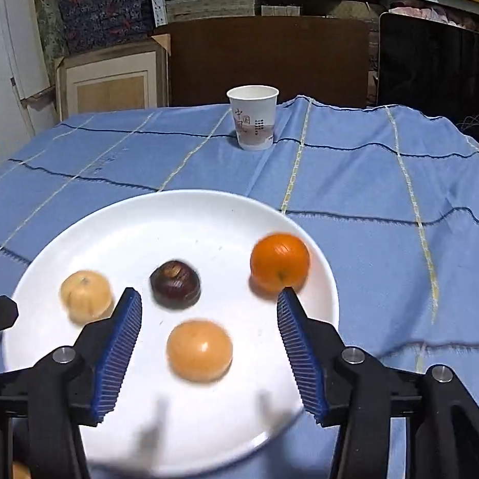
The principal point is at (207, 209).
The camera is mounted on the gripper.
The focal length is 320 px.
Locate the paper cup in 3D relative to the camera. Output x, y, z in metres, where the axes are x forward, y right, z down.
(0.403, 0.057, -0.150)
